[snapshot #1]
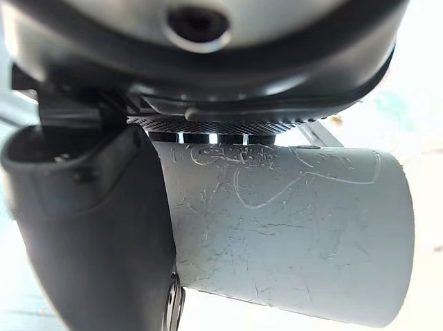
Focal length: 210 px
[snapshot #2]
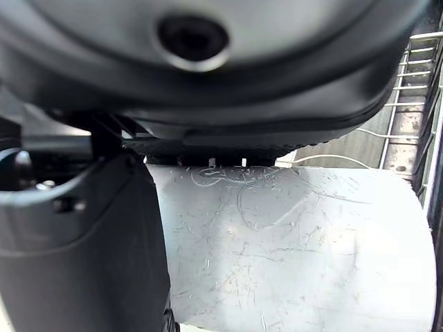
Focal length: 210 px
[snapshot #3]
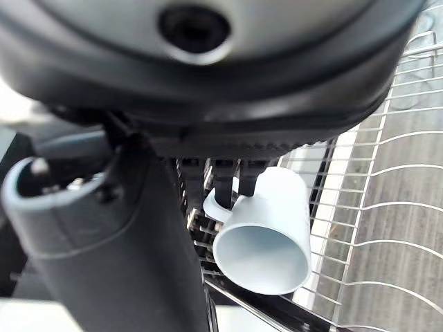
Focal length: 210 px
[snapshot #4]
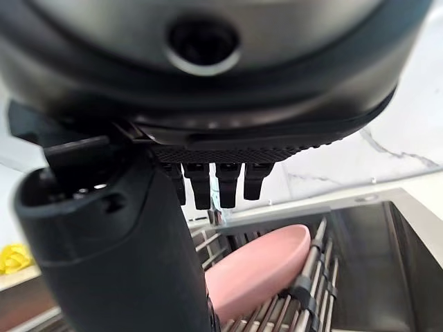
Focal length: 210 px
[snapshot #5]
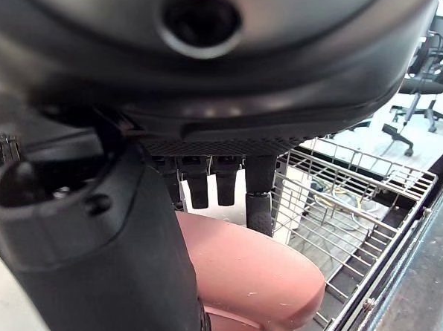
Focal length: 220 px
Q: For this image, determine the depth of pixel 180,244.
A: Approximately 7.5 cm
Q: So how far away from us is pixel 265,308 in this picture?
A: Approximately 12.2 cm
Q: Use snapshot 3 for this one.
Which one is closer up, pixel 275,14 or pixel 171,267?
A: Pixel 275,14
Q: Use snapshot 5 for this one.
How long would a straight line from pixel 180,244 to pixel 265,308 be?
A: Approximately 8.1 cm
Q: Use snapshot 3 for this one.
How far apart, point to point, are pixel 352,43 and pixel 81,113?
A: Approximately 6.4 cm
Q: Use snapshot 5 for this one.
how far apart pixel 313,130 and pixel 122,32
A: Approximately 5.4 cm
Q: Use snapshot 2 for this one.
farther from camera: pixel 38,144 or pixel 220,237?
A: Pixel 220,237
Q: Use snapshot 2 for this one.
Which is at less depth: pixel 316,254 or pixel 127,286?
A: Pixel 127,286
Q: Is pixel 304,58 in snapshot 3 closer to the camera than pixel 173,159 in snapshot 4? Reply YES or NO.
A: YES
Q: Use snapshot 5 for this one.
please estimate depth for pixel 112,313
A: Approximately 5.5 cm
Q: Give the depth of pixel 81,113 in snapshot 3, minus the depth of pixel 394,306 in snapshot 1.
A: -2.2 cm
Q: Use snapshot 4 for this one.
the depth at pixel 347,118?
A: Approximately 6.8 cm
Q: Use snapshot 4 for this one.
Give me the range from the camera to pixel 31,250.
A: Approximately 5.2 cm
